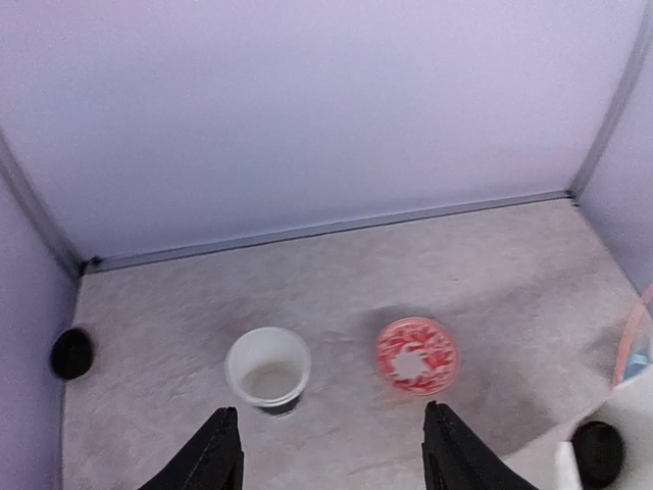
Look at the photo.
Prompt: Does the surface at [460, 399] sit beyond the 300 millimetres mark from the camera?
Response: yes

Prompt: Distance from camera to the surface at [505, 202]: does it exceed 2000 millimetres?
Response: no

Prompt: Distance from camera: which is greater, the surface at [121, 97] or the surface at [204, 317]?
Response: the surface at [204, 317]

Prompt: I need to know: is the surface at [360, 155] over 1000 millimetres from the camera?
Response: no

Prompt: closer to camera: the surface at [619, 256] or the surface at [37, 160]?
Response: the surface at [37, 160]

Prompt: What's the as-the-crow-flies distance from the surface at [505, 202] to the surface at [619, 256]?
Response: 351 millimetres

